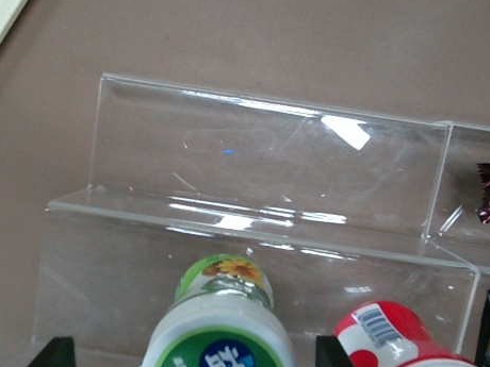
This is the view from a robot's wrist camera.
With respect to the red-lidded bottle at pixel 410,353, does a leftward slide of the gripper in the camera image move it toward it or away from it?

away from it

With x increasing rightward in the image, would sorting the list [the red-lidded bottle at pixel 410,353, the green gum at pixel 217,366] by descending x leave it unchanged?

yes

